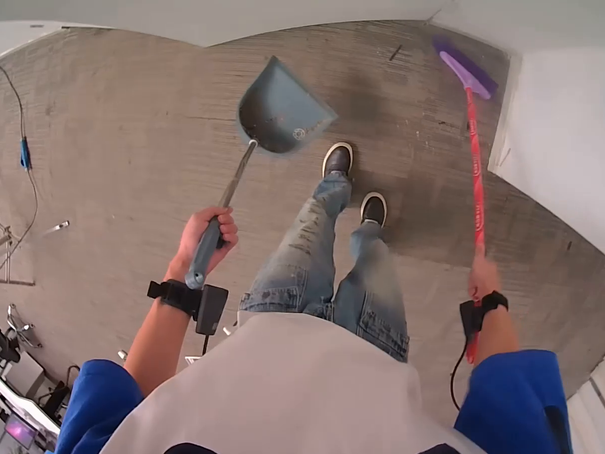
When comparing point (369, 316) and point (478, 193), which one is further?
point (478, 193)

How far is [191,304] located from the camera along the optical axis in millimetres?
390

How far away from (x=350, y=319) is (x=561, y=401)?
0.35 metres

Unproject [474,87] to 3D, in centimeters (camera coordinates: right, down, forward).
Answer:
(61.8, -52.3, 92.0)

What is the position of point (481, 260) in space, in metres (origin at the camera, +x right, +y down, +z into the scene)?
(0.352, 0.065, 0.534)

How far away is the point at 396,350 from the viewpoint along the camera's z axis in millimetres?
492

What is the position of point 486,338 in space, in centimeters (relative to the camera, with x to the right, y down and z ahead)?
(28.7, 17.5, 40.0)

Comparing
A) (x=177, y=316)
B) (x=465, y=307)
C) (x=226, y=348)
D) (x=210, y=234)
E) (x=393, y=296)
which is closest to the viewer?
(x=226, y=348)

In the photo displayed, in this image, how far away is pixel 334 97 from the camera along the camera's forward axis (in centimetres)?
112.7

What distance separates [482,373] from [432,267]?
1.19 metres

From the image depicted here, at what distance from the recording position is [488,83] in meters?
0.99

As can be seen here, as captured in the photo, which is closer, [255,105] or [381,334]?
[381,334]

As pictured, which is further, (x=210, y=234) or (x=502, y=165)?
(x=502, y=165)

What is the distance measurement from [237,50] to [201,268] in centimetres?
103.5

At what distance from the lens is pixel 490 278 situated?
0.50 metres

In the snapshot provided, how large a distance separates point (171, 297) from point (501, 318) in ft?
1.58

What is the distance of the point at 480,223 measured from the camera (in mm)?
609

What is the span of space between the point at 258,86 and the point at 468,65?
0.83 meters

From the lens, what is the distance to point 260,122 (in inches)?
36.77

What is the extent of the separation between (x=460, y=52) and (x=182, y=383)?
1.32 metres

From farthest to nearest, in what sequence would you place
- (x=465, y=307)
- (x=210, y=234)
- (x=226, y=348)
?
(x=465, y=307), (x=210, y=234), (x=226, y=348)

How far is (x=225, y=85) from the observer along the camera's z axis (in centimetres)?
112.9

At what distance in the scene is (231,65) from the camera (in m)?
1.09
